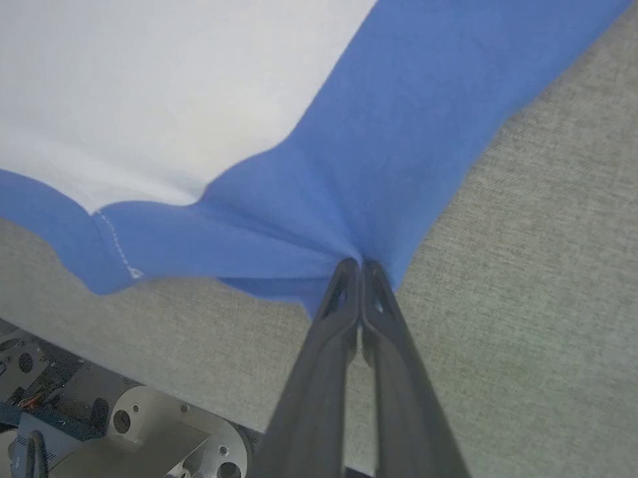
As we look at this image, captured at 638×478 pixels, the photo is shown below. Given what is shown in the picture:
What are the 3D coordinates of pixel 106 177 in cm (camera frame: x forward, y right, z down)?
(15.7, -9.7, -2.8)

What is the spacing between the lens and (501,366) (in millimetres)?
114

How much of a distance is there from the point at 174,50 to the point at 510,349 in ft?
0.565

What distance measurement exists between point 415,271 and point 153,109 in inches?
5.02

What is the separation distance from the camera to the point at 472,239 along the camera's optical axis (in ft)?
0.383

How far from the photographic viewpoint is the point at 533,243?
0.358ft

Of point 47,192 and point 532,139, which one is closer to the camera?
point 532,139

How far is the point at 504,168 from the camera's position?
4.37 inches

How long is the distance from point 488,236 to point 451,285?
23 mm

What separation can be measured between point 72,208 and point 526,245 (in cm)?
20.0

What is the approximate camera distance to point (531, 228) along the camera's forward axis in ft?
0.358

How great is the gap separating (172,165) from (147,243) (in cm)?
3.6

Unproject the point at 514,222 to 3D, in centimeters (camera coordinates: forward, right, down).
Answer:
(11.1, 7.0, -0.6)

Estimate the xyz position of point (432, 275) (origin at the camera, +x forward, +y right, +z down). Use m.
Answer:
(0.121, 0.044, 0.014)

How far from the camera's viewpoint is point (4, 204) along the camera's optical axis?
6.63 inches

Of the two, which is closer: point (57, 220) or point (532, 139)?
point (532, 139)

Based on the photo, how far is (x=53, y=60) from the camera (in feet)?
0.487

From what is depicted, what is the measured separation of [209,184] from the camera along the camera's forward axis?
5.40 inches

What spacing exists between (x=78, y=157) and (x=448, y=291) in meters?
0.176

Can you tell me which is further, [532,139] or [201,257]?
[201,257]

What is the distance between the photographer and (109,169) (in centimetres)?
15.5
